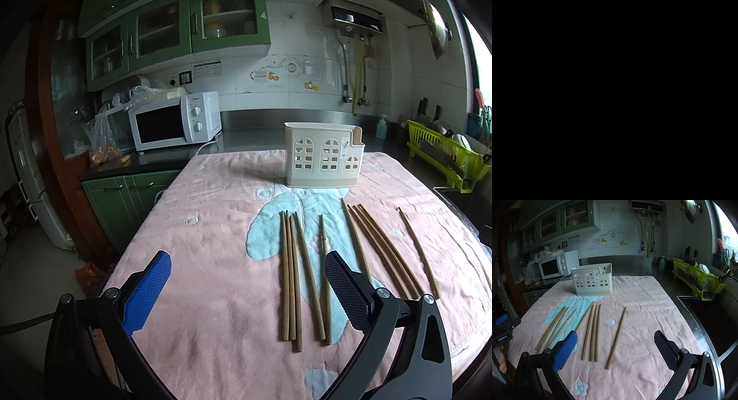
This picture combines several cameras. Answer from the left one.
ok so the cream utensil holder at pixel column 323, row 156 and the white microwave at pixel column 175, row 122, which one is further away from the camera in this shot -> white microwave
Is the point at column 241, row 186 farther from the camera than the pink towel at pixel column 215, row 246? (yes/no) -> Yes.
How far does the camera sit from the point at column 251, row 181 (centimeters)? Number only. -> 47.3
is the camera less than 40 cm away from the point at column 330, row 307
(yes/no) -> Yes.
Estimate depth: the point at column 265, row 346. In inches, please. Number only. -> 6.2
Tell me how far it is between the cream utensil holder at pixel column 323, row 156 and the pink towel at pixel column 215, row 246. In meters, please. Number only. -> 0.294
